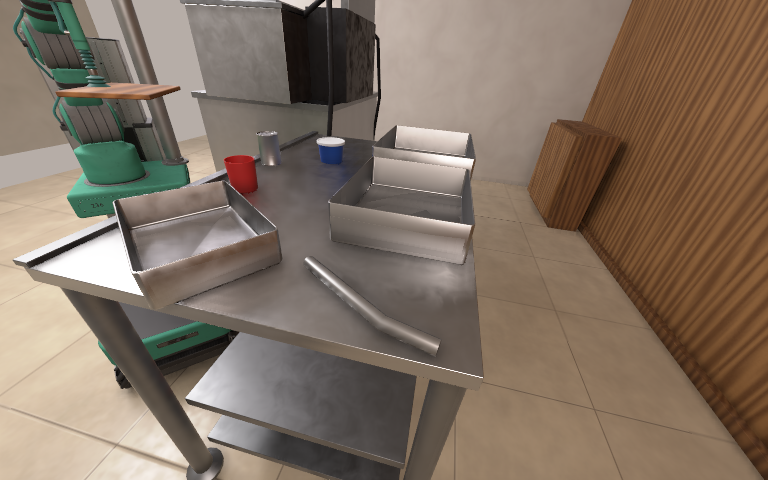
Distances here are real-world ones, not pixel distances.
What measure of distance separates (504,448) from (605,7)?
3.724 metres

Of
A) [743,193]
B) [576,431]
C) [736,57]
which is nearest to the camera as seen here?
[576,431]

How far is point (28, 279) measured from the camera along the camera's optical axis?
1662mm

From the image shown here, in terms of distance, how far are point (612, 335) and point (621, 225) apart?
0.994 m

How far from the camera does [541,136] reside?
3276 mm

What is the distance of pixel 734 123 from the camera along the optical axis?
4.685 feet

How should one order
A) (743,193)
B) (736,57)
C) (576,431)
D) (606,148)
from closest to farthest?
1. (576,431)
2. (743,193)
3. (736,57)
4. (606,148)

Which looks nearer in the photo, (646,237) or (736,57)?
(736,57)

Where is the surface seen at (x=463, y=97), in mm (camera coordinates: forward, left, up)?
(3250, -923, 1654)

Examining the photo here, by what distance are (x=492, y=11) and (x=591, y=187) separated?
2.011m

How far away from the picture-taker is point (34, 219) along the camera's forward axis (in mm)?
2209

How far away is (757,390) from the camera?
114.6cm

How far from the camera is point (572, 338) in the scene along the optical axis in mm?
1556

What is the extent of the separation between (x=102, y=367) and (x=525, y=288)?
91.01 inches

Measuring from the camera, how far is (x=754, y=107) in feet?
4.419

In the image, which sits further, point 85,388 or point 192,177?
point 192,177

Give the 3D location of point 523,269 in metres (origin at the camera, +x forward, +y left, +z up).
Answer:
(2.074, -1.033, -0.218)

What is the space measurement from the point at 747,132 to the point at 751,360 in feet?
3.499

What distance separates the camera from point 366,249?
1.871ft

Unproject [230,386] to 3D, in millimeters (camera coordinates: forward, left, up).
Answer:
(785, 430, -410)

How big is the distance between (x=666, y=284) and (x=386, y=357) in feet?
6.921

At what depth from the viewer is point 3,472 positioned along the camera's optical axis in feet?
3.033
